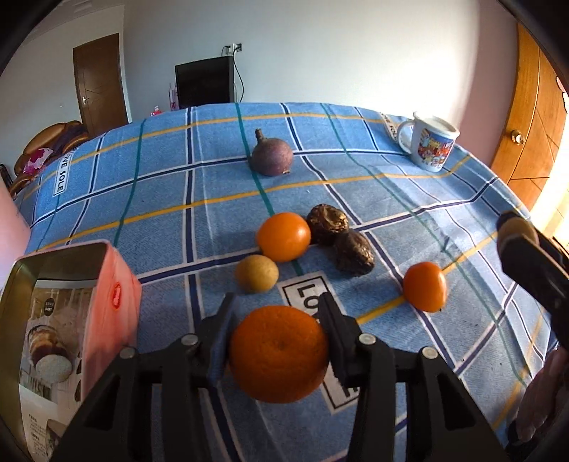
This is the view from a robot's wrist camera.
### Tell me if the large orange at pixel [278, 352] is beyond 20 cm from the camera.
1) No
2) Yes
1

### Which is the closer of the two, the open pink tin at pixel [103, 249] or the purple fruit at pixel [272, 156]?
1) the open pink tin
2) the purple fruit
1

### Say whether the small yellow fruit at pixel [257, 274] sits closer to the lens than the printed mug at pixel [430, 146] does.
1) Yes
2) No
1

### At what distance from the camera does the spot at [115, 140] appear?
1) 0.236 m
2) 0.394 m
1

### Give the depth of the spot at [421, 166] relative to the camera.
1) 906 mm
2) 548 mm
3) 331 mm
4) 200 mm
3

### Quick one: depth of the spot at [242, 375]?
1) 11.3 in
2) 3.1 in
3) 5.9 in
2

